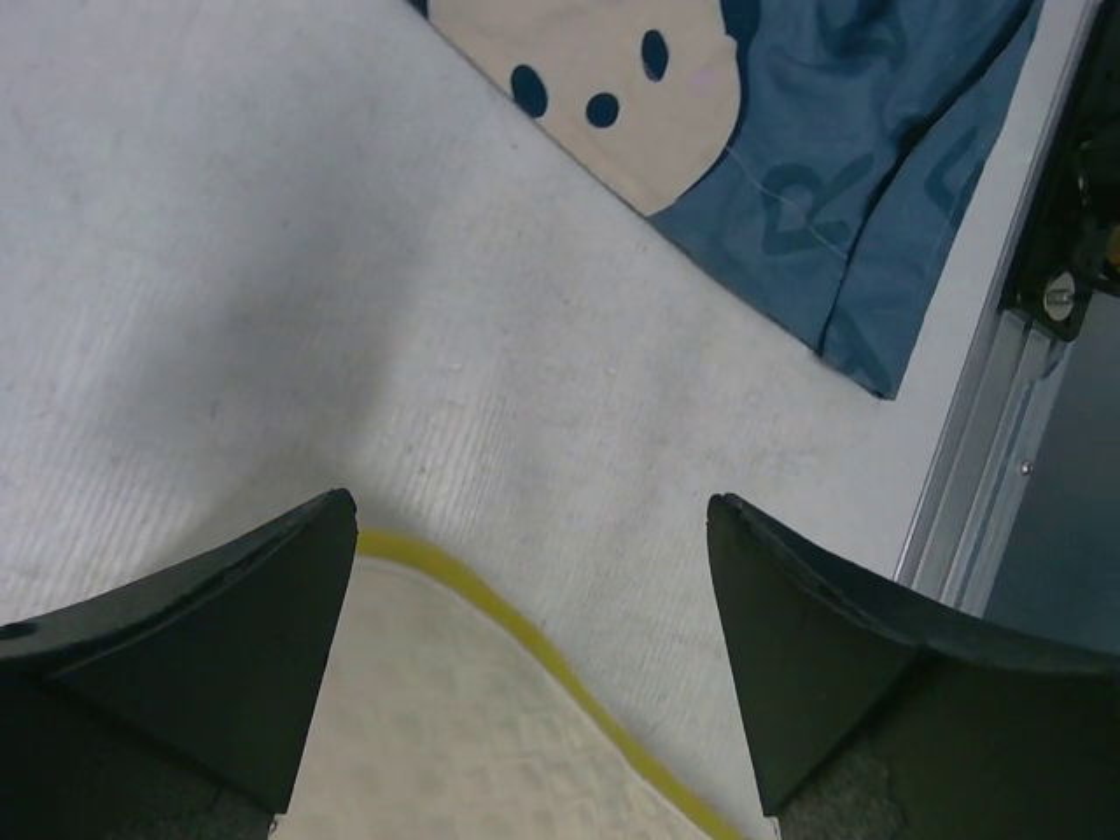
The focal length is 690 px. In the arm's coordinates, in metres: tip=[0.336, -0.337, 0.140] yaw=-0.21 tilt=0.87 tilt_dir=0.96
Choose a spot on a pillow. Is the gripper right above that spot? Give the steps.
Pillow: at (473, 735)
Spot straight below the gripper: (410, 441)
Error right in the picture ~ -0.002 m
Error up in the picture ~ -0.073 m
Picture right, in the arm's axes = (cos(yaw), sin(yaw)) = (cos(-0.21), sin(-0.21)) = (0.978, -0.208)
Picture up, in the arm's axes = (-sin(yaw), cos(yaw)) = (0.208, 0.978)
Move = error right * picture right + error up * picture up = -0.002 * (0.978, -0.208) + (-0.073) * (0.208, 0.978) = (-0.017, -0.071) m
Target = tip + move = (0.336, -0.337) + (-0.017, -0.071) = (0.319, -0.408) m
Length of the move = sqrt((-0.017)**2 + (-0.071)**2) = 0.073 m
Lined up (within 0.02 m)? 0.073 >= 0.02, so no
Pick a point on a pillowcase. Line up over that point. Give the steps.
Pillowcase: at (840, 140)
Spot straight below the gripper: (410, 441)
Error right in the picture ~ 0.199 m
Error up in the picture ~ 0.133 m
Picture right, in the arm's axes = (cos(yaw), sin(yaw)) = (cos(-0.21), sin(-0.21)) = (0.978, -0.208)
Picture up, in the arm's axes = (-sin(yaw), cos(yaw)) = (0.208, 0.978)
Move = error right * picture right + error up * picture up = 0.199 * (0.978, -0.208) + 0.133 * (0.208, 0.978) = (0.222, 0.089) m
Target = tip + move = (0.336, -0.337) + (0.222, 0.089) = (0.558, -0.248) m
Length of the move = sqrt(0.222**2 + 0.089**2) = 0.239 m
Lined up before moving (within 0.02 m)? 0.239 >= 0.02, so no
